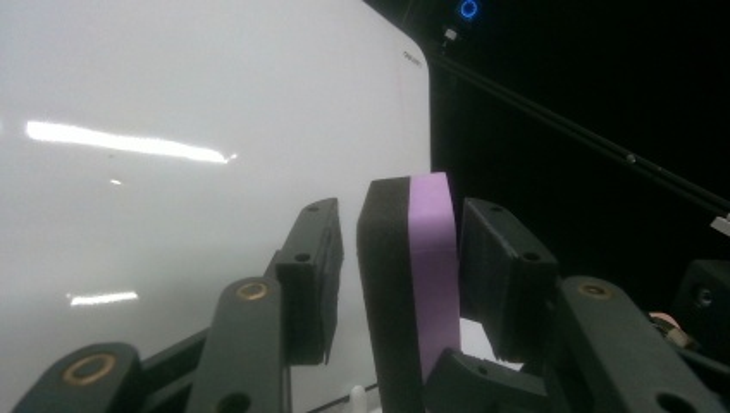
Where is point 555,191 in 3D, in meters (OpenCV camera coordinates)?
(1.403, -0.110, 2.752)

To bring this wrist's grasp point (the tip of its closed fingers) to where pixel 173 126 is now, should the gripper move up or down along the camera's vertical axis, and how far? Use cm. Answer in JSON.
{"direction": "up", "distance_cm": 4.5}

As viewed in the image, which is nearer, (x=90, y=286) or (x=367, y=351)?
(x=90, y=286)

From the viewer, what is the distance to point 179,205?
0.173 m

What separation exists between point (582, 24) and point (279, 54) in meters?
2.760

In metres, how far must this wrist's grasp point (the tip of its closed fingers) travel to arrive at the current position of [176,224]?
0.113

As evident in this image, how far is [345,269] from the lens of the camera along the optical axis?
25.4cm

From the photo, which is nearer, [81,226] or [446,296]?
[446,296]

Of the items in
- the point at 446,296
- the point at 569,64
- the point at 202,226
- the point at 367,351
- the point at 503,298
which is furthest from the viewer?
the point at 569,64

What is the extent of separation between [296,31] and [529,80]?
8.799 feet

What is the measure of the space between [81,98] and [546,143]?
2937 mm

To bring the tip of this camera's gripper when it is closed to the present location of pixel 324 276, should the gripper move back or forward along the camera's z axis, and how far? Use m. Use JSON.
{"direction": "back", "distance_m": 0.032}

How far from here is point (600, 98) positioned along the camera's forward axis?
96.54 inches

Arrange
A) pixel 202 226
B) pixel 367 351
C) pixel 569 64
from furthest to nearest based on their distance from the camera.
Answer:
1. pixel 569 64
2. pixel 367 351
3. pixel 202 226

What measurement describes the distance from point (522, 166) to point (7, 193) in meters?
2.948

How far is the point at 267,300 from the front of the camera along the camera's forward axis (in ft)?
0.214

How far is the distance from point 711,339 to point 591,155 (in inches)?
114.67

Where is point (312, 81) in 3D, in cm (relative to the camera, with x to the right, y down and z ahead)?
(-3.5, -8.2, 24.6)

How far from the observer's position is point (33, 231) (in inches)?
5.26

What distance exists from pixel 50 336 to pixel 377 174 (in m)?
0.212

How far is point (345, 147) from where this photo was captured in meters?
0.265

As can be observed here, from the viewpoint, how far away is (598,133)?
252.0cm

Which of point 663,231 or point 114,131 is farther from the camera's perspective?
point 663,231

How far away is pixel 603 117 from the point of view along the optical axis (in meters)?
2.484

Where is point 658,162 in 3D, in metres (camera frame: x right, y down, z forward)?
(1.960, -0.295, 2.478)

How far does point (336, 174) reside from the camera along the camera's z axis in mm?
256

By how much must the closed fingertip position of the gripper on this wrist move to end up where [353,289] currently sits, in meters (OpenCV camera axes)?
(-0.018, 0.050, 0.145)
